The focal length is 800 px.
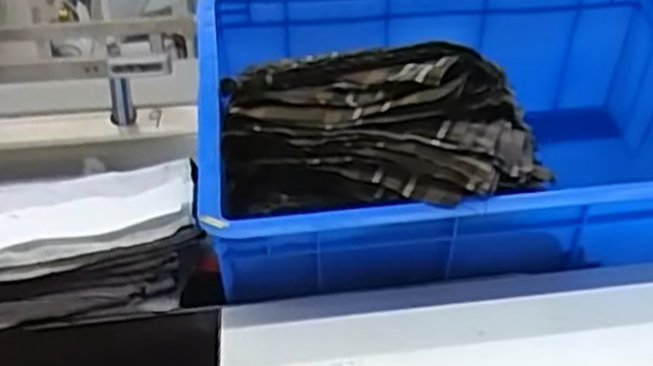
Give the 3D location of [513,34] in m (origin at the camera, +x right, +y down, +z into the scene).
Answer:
(0.224, -0.178, 0.938)

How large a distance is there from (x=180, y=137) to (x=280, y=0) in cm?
23.3

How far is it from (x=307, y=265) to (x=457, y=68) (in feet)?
0.68

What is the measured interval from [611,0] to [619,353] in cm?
50.9

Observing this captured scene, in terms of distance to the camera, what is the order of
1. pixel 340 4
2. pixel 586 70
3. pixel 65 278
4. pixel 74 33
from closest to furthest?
pixel 65 278
pixel 340 4
pixel 586 70
pixel 74 33

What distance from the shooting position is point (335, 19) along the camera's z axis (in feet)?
2.96

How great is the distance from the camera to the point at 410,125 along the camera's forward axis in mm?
653

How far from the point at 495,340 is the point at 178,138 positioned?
541 millimetres

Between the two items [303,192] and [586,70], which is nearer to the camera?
[303,192]

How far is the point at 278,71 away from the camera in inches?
28.29

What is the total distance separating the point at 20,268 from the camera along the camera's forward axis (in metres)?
0.65

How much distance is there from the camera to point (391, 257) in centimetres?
65.6

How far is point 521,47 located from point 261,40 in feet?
1.03

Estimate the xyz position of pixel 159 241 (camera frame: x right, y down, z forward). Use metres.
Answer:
(-0.137, 0.048, 0.667)

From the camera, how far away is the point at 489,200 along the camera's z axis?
0.63m

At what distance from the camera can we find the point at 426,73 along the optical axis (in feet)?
2.16

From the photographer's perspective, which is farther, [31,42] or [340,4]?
[31,42]

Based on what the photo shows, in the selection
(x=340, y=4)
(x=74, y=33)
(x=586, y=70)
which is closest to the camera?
(x=340, y=4)

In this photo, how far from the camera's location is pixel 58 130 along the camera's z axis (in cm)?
103.0

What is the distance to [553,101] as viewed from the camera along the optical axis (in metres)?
1.01

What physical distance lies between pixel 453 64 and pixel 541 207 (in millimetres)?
141

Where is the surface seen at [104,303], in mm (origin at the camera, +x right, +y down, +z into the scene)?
(-180, 98, 663)

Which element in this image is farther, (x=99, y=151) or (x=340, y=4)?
(x=99, y=151)
